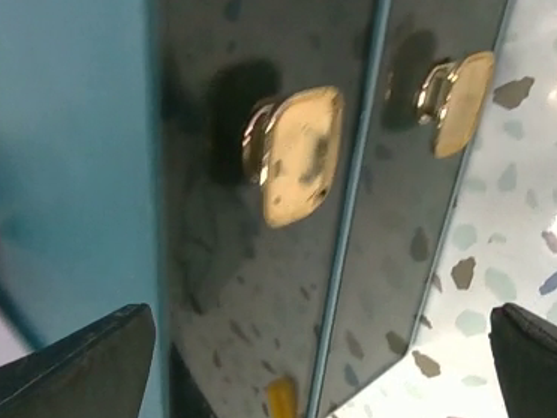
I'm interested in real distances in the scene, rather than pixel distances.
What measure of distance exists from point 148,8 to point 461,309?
22.7 centimetres

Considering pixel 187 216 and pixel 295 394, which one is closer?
pixel 187 216

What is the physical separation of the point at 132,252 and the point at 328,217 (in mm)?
69

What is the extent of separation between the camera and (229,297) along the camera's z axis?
0.608 feet

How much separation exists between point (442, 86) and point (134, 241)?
4.54 inches

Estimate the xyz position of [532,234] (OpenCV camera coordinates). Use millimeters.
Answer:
(111, 11, 250)

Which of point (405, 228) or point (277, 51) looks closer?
point (277, 51)

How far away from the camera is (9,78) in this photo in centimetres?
20.1

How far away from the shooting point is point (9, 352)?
859 mm

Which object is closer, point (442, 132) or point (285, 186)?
point (285, 186)

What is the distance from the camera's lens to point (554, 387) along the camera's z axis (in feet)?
0.333

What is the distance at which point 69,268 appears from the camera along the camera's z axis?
218 mm

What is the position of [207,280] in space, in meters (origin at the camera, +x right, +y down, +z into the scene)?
(-0.021, 0.021, 0.174)

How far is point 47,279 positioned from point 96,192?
3.48 inches

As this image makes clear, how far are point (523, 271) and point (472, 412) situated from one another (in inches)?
3.80

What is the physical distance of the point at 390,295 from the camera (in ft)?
0.889

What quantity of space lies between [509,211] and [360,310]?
0.080m

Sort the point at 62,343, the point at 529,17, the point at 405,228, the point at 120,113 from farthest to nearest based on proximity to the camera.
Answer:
the point at 405,228 → the point at 529,17 → the point at 120,113 → the point at 62,343

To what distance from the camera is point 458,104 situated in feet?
0.665

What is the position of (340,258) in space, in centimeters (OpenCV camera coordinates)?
(2.4, 1.9, 22.1)

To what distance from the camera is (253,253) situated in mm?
184

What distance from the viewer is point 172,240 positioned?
0.515ft

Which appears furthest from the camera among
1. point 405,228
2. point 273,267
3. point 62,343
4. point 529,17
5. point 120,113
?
point 405,228
